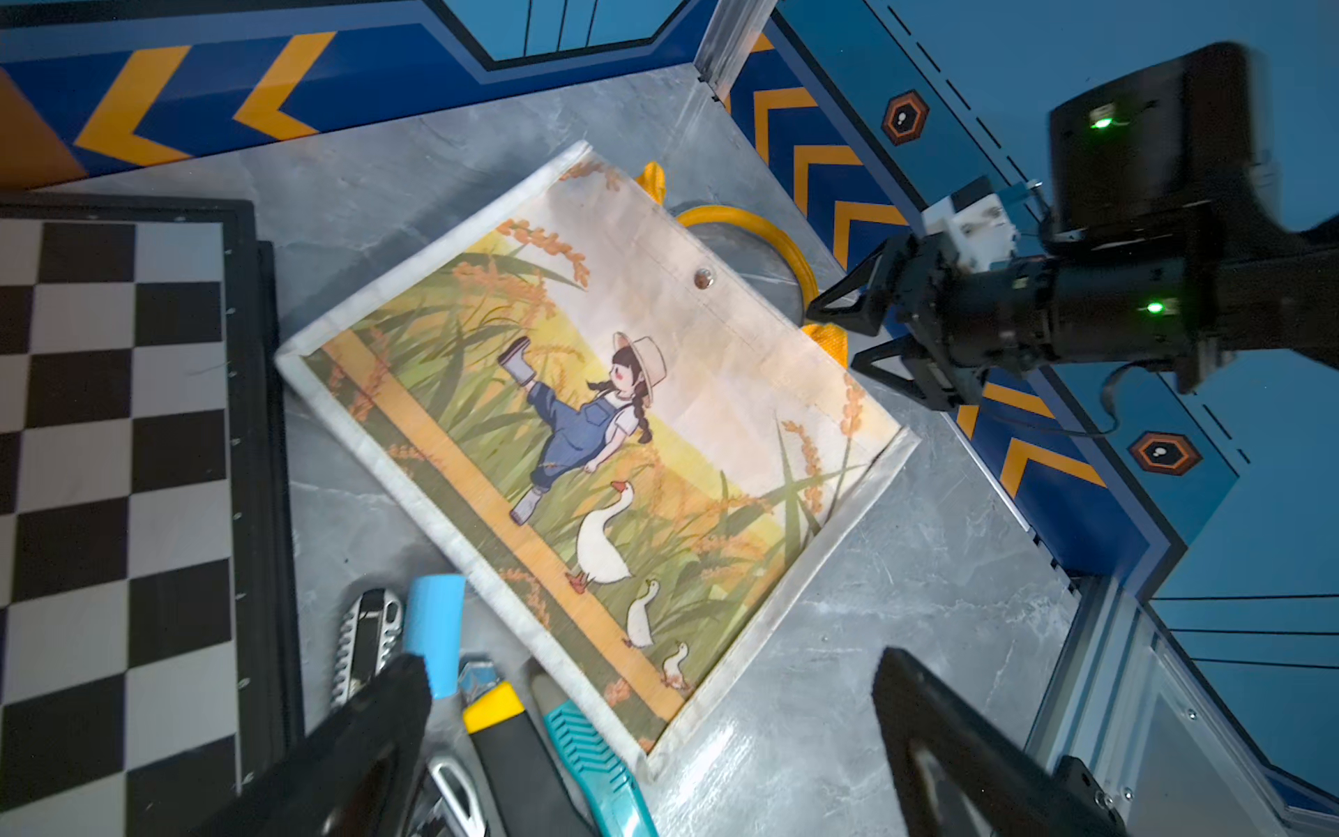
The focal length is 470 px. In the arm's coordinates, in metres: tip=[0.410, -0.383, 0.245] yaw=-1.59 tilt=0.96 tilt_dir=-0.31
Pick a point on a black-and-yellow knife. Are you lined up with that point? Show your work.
Black-and-yellow knife: pixel (507, 747)
Where the gripper would land if lowered vertically: (516, 651)
Offset right in the picture ≈ -0.001 m
Offset up in the picture ≈ -0.044 m
Picture right, in the arm's axes = (cos(yaw), sin(yaw)) = (cos(-1.59), sin(-1.59)) = (-0.019, -1.000)
Picture up, in the arm's axes = (-sin(yaw), cos(yaw)) = (1.000, -0.019)
Move = offset right × picture right + offset up × picture up = -0.001 × (-0.019, -1.000) + (-0.044) × (1.000, -0.019) = (-0.044, 0.002) m
New position = tip + move = (0.410, -0.383) + (-0.044, 0.002) = (0.366, -0.381) m
Distance to move = √((-0.044)² + 0.002²) = 0.044 m
Lined up (within 0.02 m)? 0.044 ≥ 0.02, so no
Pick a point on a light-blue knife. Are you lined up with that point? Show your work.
Light-blue knife: pixel (435, 623)
Where the gripper would land if lowered vertically: (516, 651)
Offset right in the picture ≈ -0.047 m
Offset up in the picture ≈ 0.014 m
Picture right, in the arm's axes = (cos(yaw), sin(yaw)) = (cos(-1.59), sin(-1.59)) = (-0.019, -1.000)
Picture up, in the arm's axes = (-sin(yaw), cos(yaw)) = (1.000, -0.019)
Move = offset right × picture right + offset up × picture up = -0.047 × (-0.019, -1.000) + 0.014 × (1.000, -0.019) = (0.015, 0.047) m
New position = tip + move = (0.410, -0.383) + (0.015, 0.047) = (0.425, -0.336) m
Distance to move = √(0.015² + 0.047²) = 0.049 m
Lined up (within 0.02 m)? 0.049 ≥ 0.02, so no
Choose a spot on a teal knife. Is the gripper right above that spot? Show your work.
Teal knife: pixel (593, 760)
Where the gripper would land if lowered vertically: (516, 651)
Offset right in the picture ≈ 0.049 m
Offset up in the picture ≈ -0.054 m
Picture right, in the arm's axes = (cos(yaw), sin(yaw)) = (cos(-1.59), sin(-1.59)) = (-0.019, -1.000)
Picture up, in the arm's axes = (-sin(yaw), cos(yaw)) = (1.000, -0.019)
Move = offset right × picture right + offset up × picture up = 0.049 × (-0.019, -1.000) + (-0.054) × (1.000, -0.019) = (-0.055, -0.048) m
New position = tip + move = (0.410, -0.383) + (-0.055, -0.048) = (0.355, -0.431) m
Distance to move = √((-0.055)² + (-0.048)²) = 0.073 m
Lined up (within 0.02 m)? 0.073 ≥ 0.02, so no
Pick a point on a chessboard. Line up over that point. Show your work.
Chessboard: pixel (109, 470)
Where the gripper would land if lowered vertically: (516, 651)
Offset right in the picture ≈ -0.196 m
Offset up in the picture ≈ 0.072 m
Picture right, in the arm's axes = (cos(yaw), sin(yaw)) = (cos(-1.59), sin(-1.59)) = (-0.019, -1.000)
Picture up, in the arm's axes = (-sin(yaw), cos(yaw)) = (1.000, -0.019)
Move = offset right × picture right + offset up × picture up = -0.196 × (-0.019, -1.000) + 0.072 × (1.000, -0.019) = (0.076, 0.195) m
New position = tip + move = (0.410, -0.383) + (0.076, 0.195) = (0.486, -0.188) m
Distance to move = √(0.076² + 0.195²) = 0.209 m
Lined up already (within 0.02 m)? 0.209 ≥ 0.02, so no
